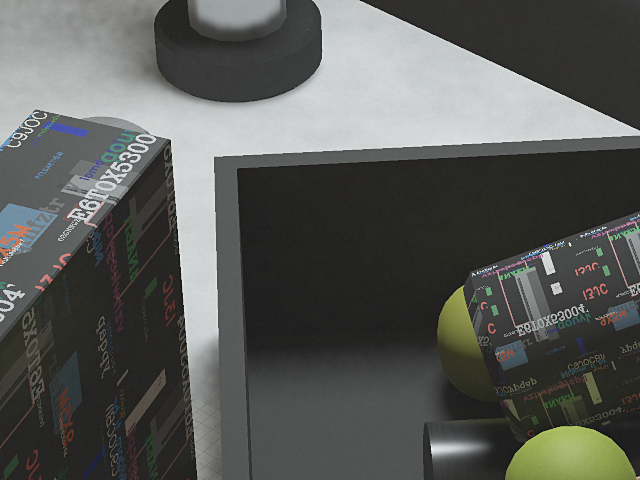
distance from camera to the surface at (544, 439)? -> 0.945m
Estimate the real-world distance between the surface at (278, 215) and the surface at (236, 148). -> 0.215m
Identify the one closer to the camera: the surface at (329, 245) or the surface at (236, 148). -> The surface at (329, 245)
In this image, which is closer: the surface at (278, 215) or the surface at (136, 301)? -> The surface at (136, 301)
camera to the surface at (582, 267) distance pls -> 0.973m
